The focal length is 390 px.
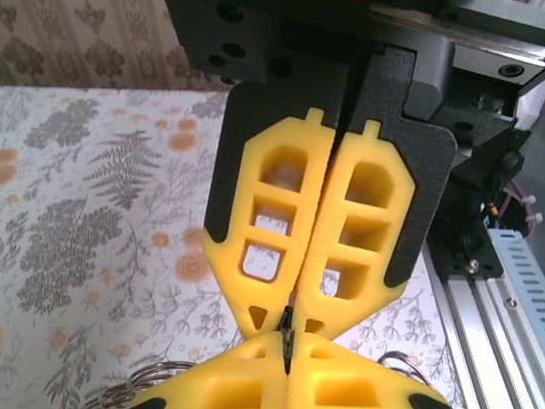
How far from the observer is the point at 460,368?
13.86 inches

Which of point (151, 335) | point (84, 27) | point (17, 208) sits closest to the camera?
point (151, 335)

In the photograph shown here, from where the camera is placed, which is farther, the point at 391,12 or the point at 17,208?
the point at 17,208

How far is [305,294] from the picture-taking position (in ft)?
0.31

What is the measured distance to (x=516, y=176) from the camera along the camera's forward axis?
52.7 centimetres

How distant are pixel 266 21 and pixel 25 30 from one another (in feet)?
2.40

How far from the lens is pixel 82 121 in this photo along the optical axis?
0.60 m

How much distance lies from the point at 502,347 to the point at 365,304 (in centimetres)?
35.3

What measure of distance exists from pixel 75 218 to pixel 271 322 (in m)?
0.44

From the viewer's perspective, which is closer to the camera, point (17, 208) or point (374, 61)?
point (374, 61)

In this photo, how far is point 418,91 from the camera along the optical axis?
8.8cm

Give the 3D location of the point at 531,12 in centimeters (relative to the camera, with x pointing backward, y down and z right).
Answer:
(-9.3, -4.6, 6.3)

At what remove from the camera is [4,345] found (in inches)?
14.26

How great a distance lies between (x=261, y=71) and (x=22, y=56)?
0.75 m

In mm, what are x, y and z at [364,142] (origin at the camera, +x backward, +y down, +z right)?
(-90, -14, 21)

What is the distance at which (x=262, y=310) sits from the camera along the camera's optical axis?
100 mm

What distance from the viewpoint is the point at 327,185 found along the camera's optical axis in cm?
9.3

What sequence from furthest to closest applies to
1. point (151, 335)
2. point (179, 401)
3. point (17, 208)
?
point (17, 208) → point (151, 335) → point (179, 401)

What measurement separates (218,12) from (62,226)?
440 millimetres

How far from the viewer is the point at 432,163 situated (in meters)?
0.09

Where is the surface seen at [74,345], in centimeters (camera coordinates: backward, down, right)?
(-36.3, 13.1, -18.5)

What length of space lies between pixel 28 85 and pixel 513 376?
0.86 meters
